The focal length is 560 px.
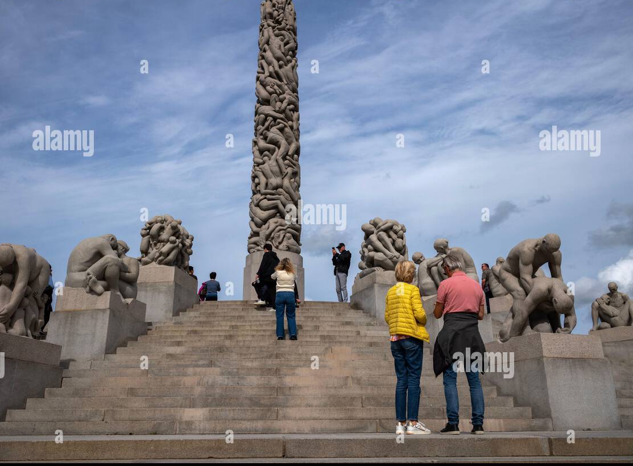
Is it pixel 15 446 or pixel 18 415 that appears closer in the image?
pixel 15 446

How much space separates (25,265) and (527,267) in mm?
7560

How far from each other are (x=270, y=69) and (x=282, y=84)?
82 centimetres

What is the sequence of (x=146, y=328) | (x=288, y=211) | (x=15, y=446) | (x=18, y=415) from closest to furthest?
(x=15, y=446)
(x=18, y=415)
(x=146, y=328)
(x=288, y=211)

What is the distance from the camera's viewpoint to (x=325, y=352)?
9.53 m

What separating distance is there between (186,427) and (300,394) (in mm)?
1692

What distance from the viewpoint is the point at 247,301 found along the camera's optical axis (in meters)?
14.9

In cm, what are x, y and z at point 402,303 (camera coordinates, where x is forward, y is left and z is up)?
(567, -87, -71)

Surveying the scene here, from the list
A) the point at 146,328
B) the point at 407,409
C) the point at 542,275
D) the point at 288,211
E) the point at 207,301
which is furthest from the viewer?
the point at 288,211

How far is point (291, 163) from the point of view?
69.0 ft

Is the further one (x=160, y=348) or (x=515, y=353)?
(x=160, y=348)

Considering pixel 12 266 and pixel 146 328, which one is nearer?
pixel 12 266

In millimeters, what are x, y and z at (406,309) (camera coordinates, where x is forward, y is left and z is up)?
(5635, -905, -763)

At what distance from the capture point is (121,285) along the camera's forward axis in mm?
11658

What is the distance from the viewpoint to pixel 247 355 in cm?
951

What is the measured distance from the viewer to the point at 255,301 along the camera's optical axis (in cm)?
1489

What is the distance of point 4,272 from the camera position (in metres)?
8.39

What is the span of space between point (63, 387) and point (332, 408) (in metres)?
4.05

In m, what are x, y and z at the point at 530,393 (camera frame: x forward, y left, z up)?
(7.72, -2.94, -2.20)

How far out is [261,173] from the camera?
20.7m

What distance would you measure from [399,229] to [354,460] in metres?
10.6

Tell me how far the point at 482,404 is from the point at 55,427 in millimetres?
5084

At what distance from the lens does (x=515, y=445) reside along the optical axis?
4.81 metres
